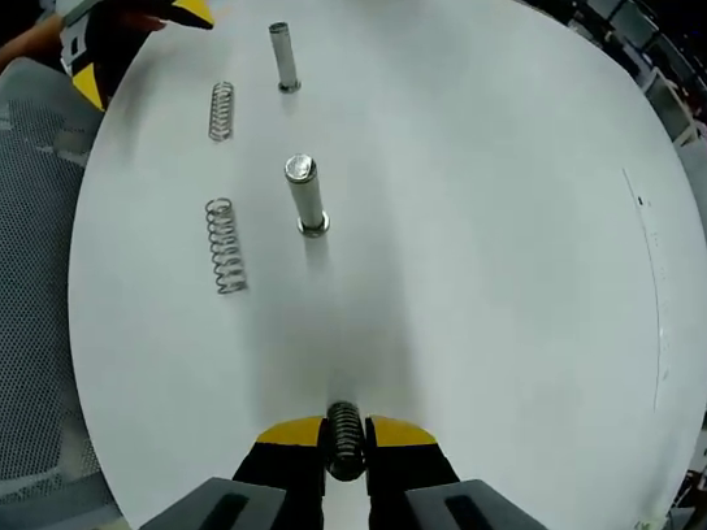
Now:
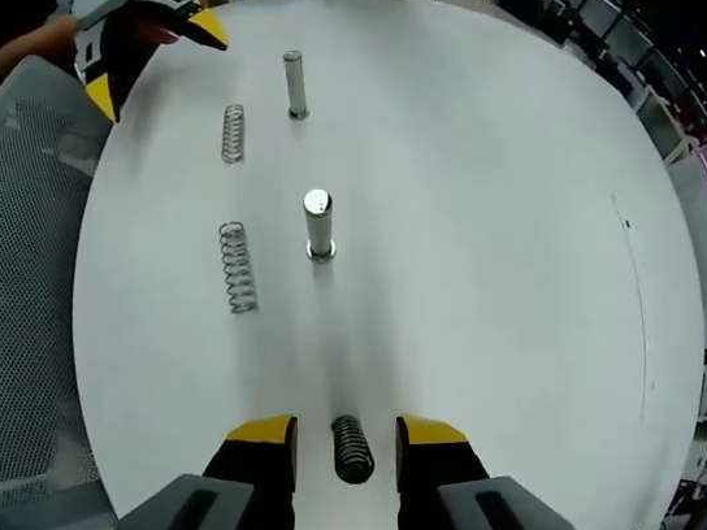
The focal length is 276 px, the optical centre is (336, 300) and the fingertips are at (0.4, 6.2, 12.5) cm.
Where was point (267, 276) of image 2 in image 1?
[256, 254]
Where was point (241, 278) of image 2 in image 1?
[228, 257]
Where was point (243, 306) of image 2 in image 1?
[230, 286]
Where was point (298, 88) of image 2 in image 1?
[287, 61]
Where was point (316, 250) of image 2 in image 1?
[307, 223]
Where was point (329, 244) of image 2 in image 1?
[321, 217]
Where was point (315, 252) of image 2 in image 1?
[306, 226]
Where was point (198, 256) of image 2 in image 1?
[186, 237]
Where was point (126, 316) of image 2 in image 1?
[119, 304]
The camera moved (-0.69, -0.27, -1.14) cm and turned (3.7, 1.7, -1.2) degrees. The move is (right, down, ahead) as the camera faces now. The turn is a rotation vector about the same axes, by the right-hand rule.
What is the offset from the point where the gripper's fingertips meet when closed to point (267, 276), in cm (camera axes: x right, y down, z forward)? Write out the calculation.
Same point in image 1: (256, 254)
Lens distortion: small
Corrected for the turn = (256, 254) rotated by (-3.7, -1.7, 1.2) degrees = (249, 270)
Shift in x = 249 - 267 = -18 px
Pixels from centre = 249 - 336 = -87 px
Depth = (focal length × move right - pixels from centre × move ahead) / shift = (276 × (-0.69) - (-87) × (-1.14)) / (-18) = (-190.44 - 99.18) / (-18) = -289.62 / (-18) = 16.1 cm
Right of the camera ≈ -4.2 cm
Down from the camera ≈ -1.5 cm
Offset = (right, down, depth) - fingertips = (-4.2, -1.5, 16.1) - (0.4, 6.2, 12.5) = (-4.6, -7.7, 3.6) cm
Between the fingers? no
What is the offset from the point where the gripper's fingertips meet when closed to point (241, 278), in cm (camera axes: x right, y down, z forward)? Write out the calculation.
Same point in image 1: (228, 257)
Lens distortion: too large to triangulate
Depth ≈ 15.3 cm
Right of the camera ≈ -5.5 cm
Down from the camera ≈ -1.3 cm
Offset = (right, down, depth) - fingertips = (-5.5, -1.3, 15.3) - (0.4, 6.2, 12.5) = (-5.9, -7.5, 2.8) cm
Between the fingers? no
